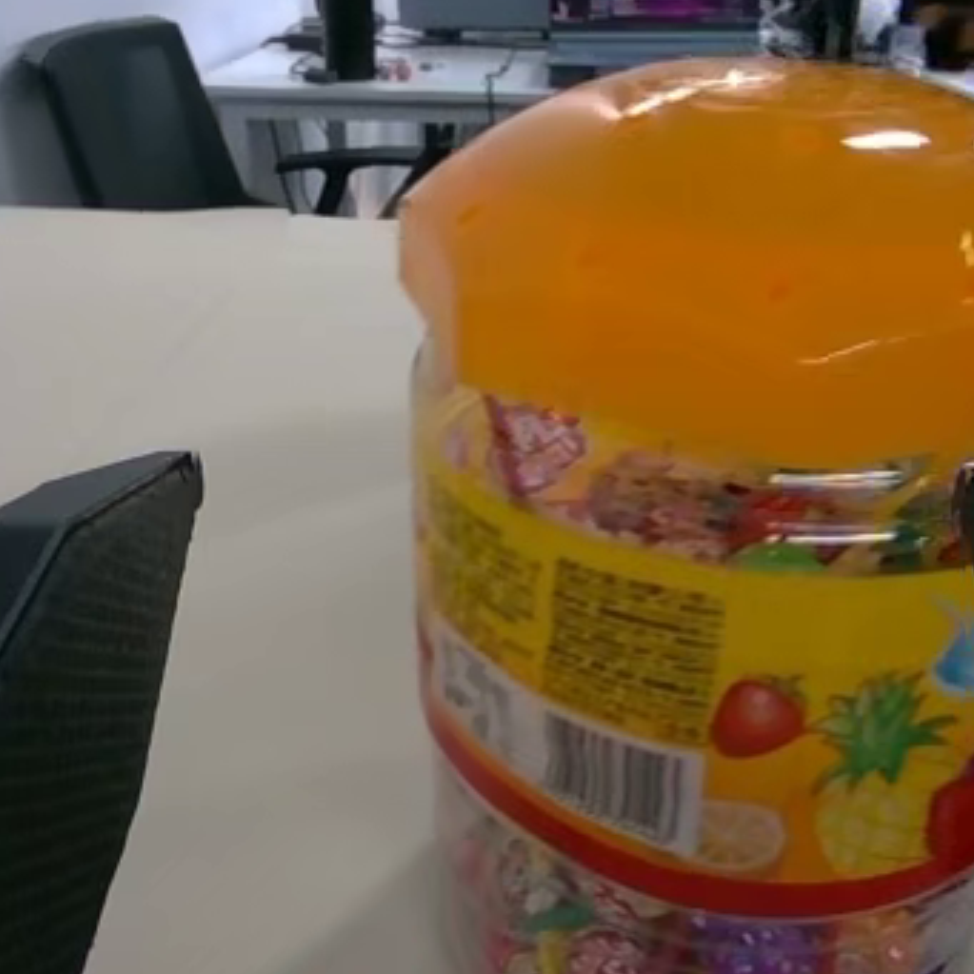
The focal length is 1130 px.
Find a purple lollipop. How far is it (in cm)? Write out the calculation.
Location: (758, 964)
Edge pixels: (703, 958), (813, 970)
Apparent size = √((813 - 703)² + (970 - 958)²) = 111 px
True size ≈ 2.0 cm
Depth = focal length × true size / apparent size = 1130 × 2.0 / 111 = 20.4 cm
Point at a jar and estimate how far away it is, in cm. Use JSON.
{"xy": [721, 658], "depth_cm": 16.9}
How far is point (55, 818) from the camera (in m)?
0.069
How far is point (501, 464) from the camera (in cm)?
17.9
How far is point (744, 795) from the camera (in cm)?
18.0
